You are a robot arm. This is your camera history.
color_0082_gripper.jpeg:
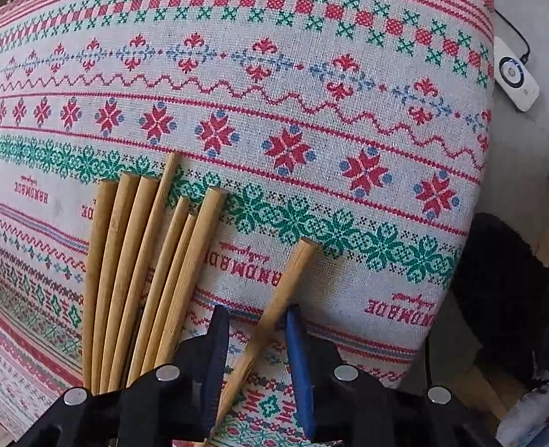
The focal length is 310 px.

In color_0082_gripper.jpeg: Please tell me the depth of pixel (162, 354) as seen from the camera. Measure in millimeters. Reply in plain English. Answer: It's 133 mm away.
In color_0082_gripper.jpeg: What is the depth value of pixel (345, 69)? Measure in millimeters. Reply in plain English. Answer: 97 mm, roughly.
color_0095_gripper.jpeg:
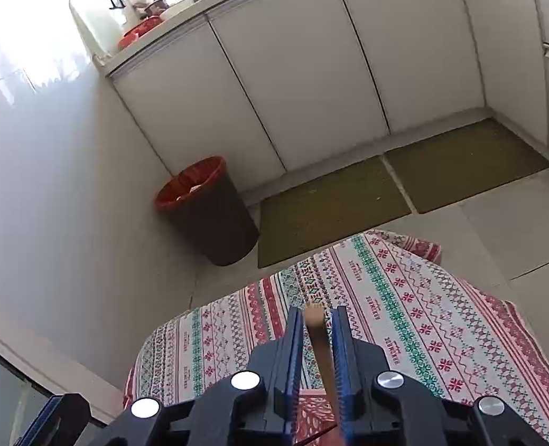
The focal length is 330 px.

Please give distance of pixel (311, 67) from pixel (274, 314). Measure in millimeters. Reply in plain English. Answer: Straight line: 792 mm.
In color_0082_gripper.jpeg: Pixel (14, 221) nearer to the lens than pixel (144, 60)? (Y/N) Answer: N
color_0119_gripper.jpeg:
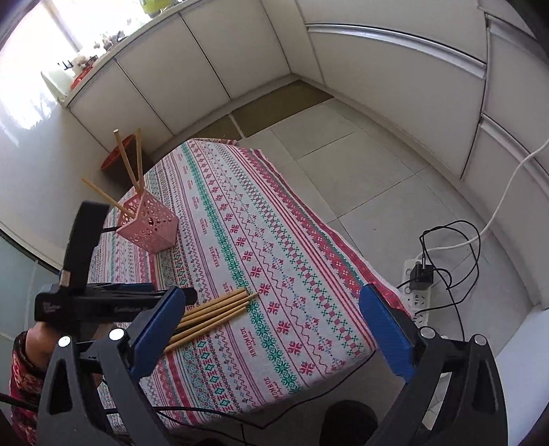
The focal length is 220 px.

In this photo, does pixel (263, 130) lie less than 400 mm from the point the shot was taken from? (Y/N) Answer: N
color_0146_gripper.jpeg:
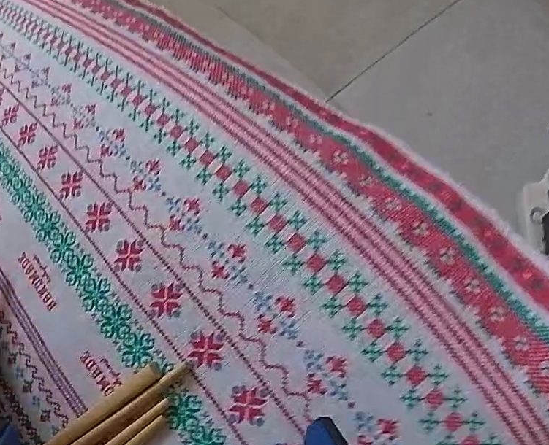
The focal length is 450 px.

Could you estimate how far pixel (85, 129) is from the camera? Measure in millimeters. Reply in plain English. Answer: 223 mm from the camera.
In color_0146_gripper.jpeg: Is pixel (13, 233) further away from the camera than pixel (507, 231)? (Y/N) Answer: Y
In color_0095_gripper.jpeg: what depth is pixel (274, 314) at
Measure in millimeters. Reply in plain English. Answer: 472 mm from the camera.
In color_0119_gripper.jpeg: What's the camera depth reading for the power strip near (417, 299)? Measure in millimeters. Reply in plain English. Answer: That's 369 mm.
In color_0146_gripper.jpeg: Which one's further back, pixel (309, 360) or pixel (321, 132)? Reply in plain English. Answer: Pixel (321, 132), it's more distant.
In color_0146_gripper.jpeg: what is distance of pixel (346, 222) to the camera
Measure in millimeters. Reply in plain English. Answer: I'd estimate 171 mm.
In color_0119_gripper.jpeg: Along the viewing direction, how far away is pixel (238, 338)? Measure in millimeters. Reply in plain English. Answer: It's roughly 241 mm from the lens.
